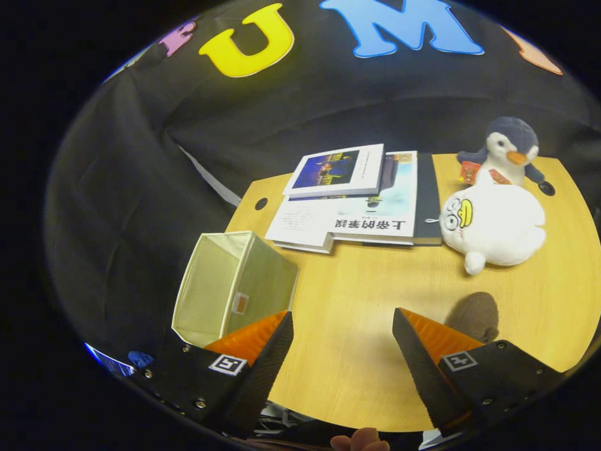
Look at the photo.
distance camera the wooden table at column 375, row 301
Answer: approx. 33.6 cm
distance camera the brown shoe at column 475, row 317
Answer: approx. 17.9 cm
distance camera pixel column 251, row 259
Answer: approx. 34.9 cm
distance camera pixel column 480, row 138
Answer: approx. 34.8 cm
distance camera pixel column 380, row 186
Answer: approx. 39.3 cm
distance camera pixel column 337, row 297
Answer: approx. 38.1 cm
